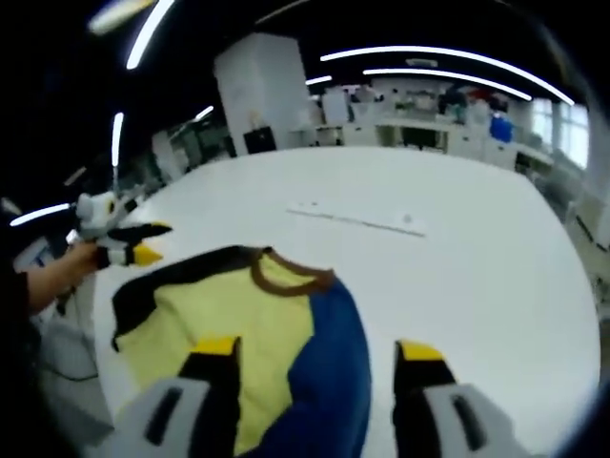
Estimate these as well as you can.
Q: How far is pixel [185, 124] from me, looking through this camera?
1) 1939 mm
2) 3986 mm
3) 944 mm
A: 2
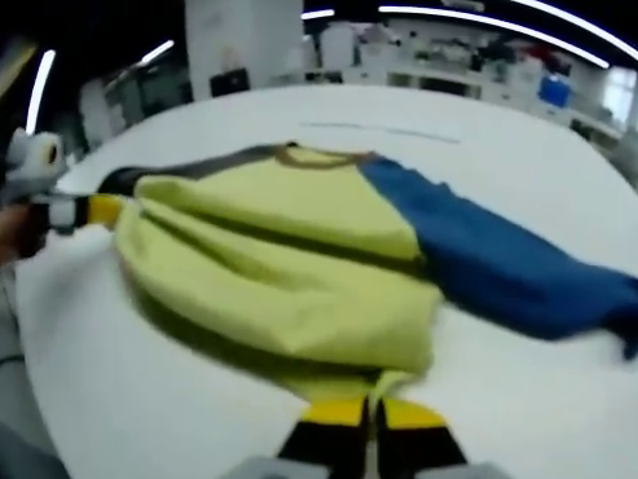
Q: How far is pixel [413, 376] from me, looking through this camera?
1) 81 mm
2) 114 mm
A: 2
